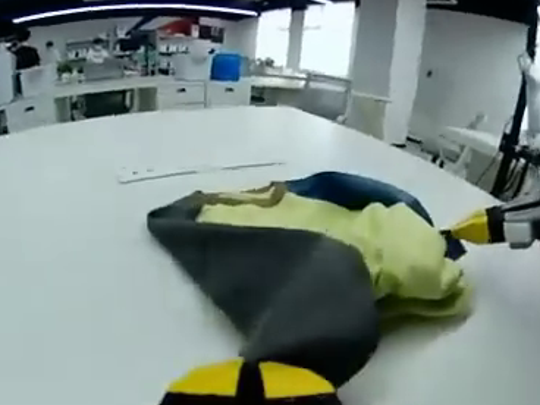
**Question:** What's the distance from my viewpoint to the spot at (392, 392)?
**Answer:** Roughly 17.6 cm.

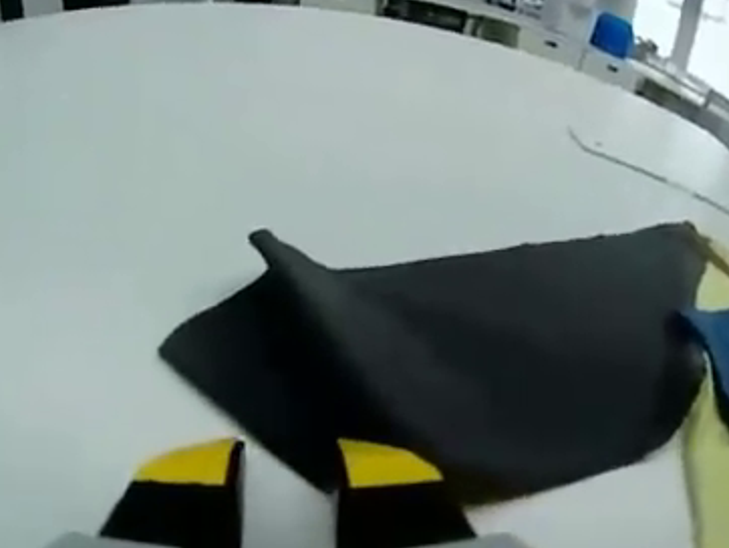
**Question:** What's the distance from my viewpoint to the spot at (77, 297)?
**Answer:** Roughly 15.4 cm.

